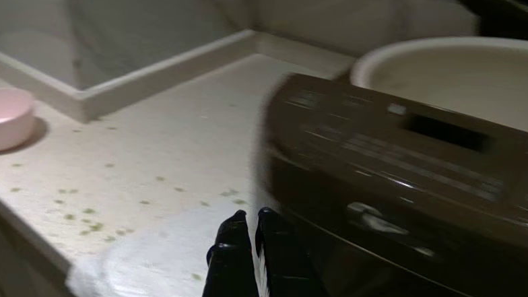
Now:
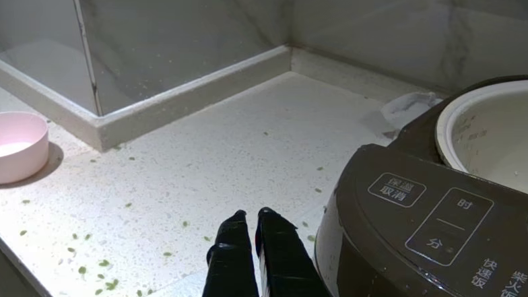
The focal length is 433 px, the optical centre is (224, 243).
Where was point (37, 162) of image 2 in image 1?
[25, 133]
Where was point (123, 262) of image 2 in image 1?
[105, 209]
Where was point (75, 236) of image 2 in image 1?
[62, 191]
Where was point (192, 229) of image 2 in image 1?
[167, 183]
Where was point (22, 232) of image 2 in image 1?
[14, 189]
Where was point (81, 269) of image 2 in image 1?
[68, 216]
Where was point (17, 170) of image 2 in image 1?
[7, 139]
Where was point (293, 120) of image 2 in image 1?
[258, 94]
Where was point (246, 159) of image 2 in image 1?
[215, 127]
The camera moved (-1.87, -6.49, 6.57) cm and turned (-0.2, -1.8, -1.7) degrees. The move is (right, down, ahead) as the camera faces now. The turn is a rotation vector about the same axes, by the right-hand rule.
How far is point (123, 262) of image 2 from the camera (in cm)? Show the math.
In image 1: (105, 209)
Lens distortion: small
Corrected for the turn = (105, 209) rotated by (0.2, 1.8, 1.7) degrees = (121, 204)
Shift in y = 204 - 262 = -58 px
Pixels from centre = 204 - 243 = -39 px
Depth = (focal length · move down - pixels from centre · move ahead) / shift = (433 · (-6.49) - (-39) · 6.57) / (-58) = (-2810.17 - (-256.23)) / (-58) = -2553.94 / (-58) = 44.0 cm
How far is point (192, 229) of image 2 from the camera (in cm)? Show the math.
In image 1: (167, 183)
Lens distortion: small
Corrected for the turn = (167, 183) rotated by (0.2, 1.8, 1.7) degrees = (183, 180)
Shift in y = 180 - 229 = -49 px
Pixels from centre = 180 - 243 = -63 px
Depth = (focal length · move down - pixels from centre · move ahead) / shift = (433 · (-6.49) - (-63) · 6.57) / (-49) = (-2810.17 - (-413.91)) / (-49) = -2396.26 / (-49) = 48.9 cm
